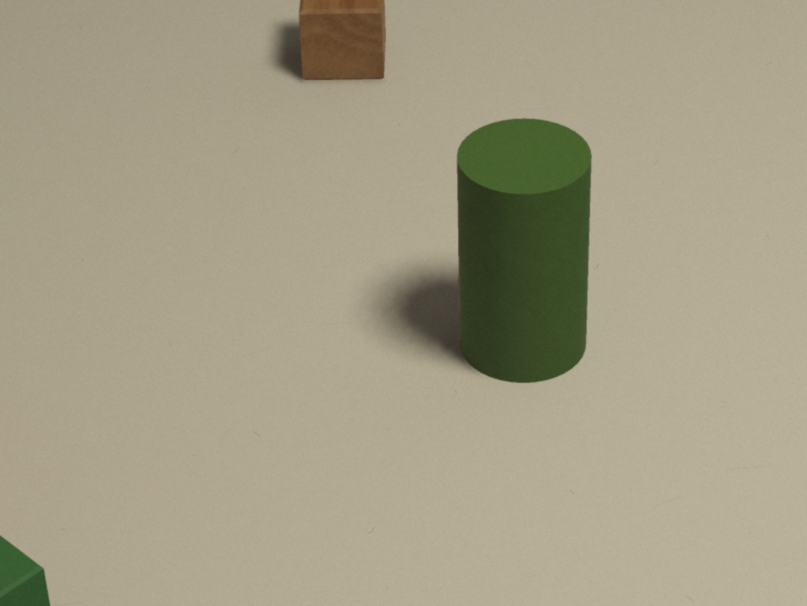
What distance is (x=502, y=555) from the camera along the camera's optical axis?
74.4cm

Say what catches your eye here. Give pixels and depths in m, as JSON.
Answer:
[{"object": "block", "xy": [342, 39], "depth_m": 0.963}]

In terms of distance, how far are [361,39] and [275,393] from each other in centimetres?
21.0

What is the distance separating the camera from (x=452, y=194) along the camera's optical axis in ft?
2.976

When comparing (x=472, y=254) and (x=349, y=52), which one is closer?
(x=472, y=254)

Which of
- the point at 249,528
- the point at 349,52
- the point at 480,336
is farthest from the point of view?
the point at 349,52

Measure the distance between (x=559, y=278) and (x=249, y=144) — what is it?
0.656ft

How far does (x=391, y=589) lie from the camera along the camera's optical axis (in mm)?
733

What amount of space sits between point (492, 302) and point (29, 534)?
0.584 ft

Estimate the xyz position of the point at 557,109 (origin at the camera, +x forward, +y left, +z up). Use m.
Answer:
(0.954, -0.065, 0.081)

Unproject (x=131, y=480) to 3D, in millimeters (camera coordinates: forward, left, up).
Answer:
(778, 93, -61)

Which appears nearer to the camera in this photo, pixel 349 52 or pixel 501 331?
pixel 501 331

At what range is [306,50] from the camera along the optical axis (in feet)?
3.170

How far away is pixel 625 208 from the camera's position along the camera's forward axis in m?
0.896

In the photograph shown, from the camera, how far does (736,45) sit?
99.0cm

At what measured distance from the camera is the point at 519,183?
0.767 m

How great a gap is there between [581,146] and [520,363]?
81 mm

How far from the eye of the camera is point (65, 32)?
101.4cm
